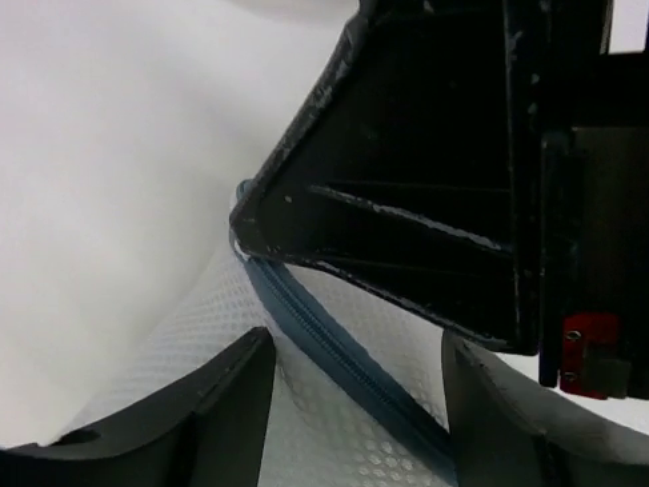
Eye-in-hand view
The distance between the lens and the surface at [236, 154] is 30 cm.
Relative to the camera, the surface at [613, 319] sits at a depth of 7 cm.
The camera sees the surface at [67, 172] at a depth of 30 cm.
